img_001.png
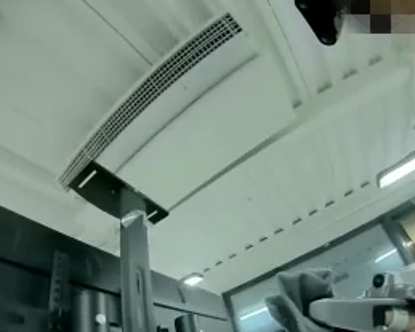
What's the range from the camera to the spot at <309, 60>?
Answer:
1.66m
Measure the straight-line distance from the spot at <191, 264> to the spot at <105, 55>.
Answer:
2.68m
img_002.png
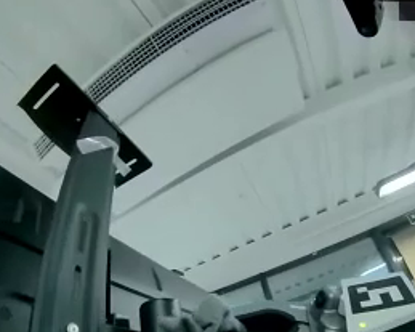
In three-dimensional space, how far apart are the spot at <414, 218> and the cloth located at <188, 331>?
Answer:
3.36m
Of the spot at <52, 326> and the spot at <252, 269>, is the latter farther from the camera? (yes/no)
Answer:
Yes
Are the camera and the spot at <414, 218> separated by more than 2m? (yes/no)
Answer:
Yes
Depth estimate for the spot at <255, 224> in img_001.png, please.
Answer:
2.83m
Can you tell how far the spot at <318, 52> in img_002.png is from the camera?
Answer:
1.55m
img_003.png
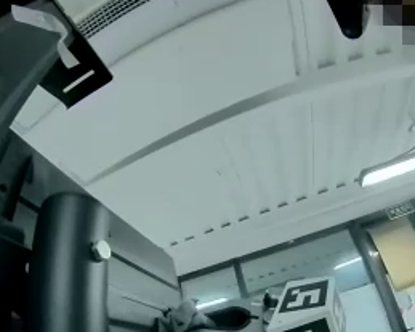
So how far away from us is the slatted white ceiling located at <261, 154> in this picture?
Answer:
2.21m
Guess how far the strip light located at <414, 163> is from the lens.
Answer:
1.81m
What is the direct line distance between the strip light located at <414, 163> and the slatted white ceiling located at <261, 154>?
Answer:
1.36m
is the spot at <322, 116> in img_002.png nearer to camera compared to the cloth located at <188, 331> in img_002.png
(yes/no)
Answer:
No
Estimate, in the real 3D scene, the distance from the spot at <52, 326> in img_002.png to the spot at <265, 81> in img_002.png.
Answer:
1.36m
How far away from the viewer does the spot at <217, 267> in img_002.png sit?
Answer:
3.13m
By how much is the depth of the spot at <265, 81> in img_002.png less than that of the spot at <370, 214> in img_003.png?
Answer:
1.50m
